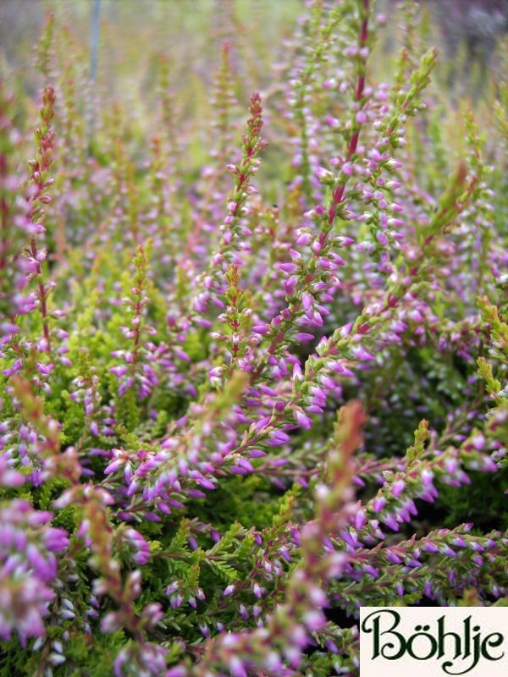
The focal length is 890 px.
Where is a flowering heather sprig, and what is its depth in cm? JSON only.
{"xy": [39, 209], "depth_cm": 30.2}
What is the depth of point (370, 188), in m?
0.303
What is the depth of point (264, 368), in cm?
31.7
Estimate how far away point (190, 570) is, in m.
0.307
